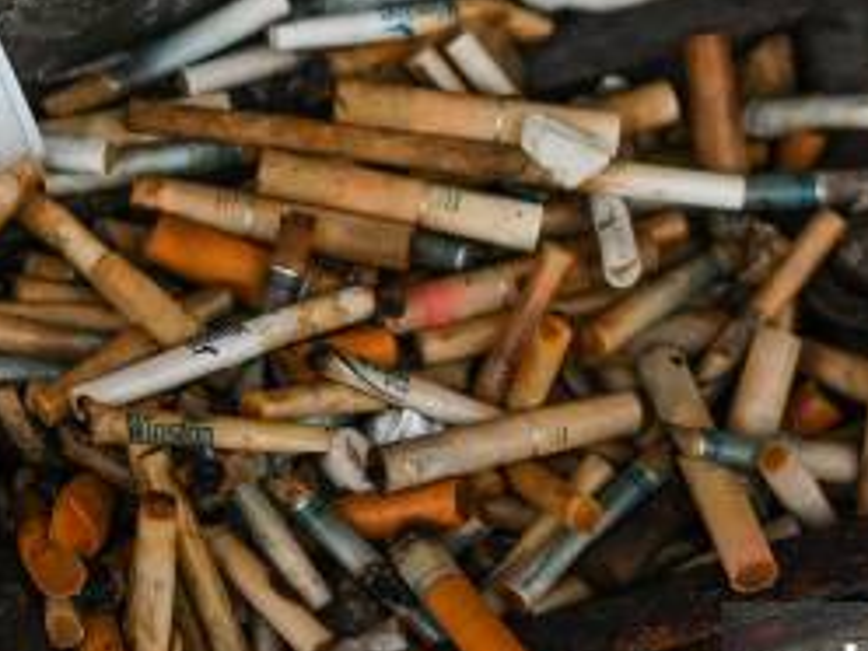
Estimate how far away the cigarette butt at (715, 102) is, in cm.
58.6
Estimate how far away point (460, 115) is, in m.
0.571
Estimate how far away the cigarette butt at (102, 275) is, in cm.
55.7
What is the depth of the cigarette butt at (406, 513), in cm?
54.7
